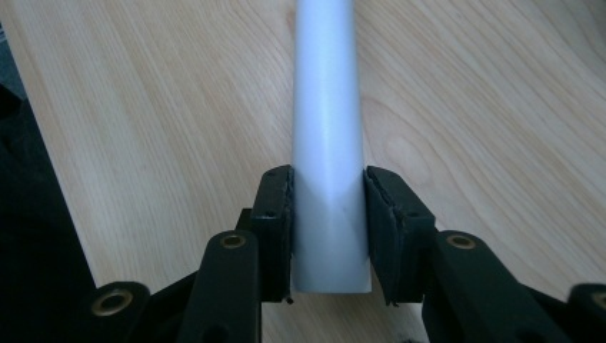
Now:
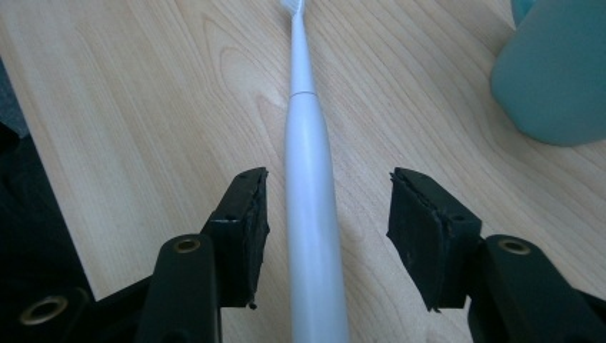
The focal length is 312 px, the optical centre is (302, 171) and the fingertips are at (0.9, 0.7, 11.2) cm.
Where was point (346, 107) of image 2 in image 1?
[401, 21]
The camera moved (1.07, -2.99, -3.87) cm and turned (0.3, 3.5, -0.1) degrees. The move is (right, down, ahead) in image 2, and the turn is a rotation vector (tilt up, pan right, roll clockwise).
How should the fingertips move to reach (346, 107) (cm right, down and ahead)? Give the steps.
Same point in image 1: (401, 21)
Lens distortion: small
Without the rotation = (401, 21) rotated by (-0.3, -3.5, 0.1) degrees = (380, 26)
Parallax in y = 26 - 107 = -81 px
Pixels from centre = 26 - 171 = -145 px
Depth = (focal length × move down - pixels from centre × move ahead) / parallax = (312 × (-2.99) - (-145) × (-3.87)) / (-81) = (-932.88 - 561.15) / (-81) = -1494.03 / (-81) = 18.4 cm
Right of the camera = (x - centre x) × depth / focal length = (346 - 302) × 18.4 / 312 = 2.6 cm
Down from the camera = (y - centre y) × depth / focal length = (107 - 171) × 18.4 / 312 = -3.8 cm
Offset = (right, down, depth) - fingertips = (2.6, -3.8, 18.4) - (0.9, 0.7, 11.2) = (1.7, -4.5, 7.2) cm
Between the fingers? no
